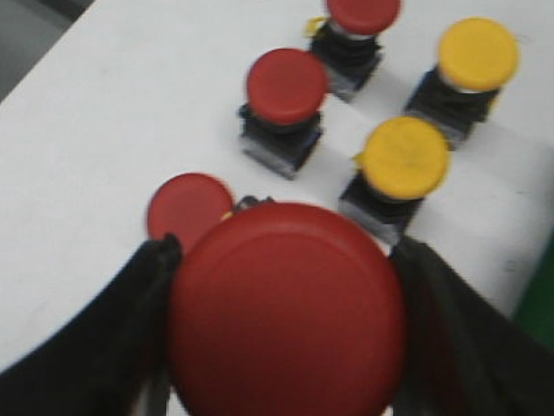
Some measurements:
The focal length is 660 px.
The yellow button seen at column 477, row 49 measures 0.04 metres across.
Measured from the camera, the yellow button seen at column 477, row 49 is 0.31 metres away.
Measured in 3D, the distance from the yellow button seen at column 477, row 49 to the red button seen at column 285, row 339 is 0.24 metres.
